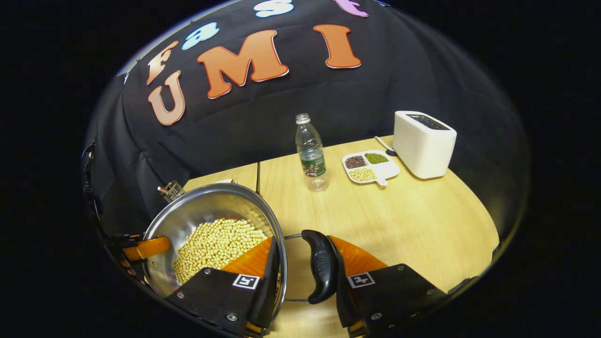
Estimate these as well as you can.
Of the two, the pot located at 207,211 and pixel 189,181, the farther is pixel 189,181.
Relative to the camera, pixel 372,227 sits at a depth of 10.6 inches.
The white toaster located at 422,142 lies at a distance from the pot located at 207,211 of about 19.7 inches.
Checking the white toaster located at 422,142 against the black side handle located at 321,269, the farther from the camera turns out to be the white toaster.
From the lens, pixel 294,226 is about 12.8 inches away.
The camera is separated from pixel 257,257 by 3.8 inches.
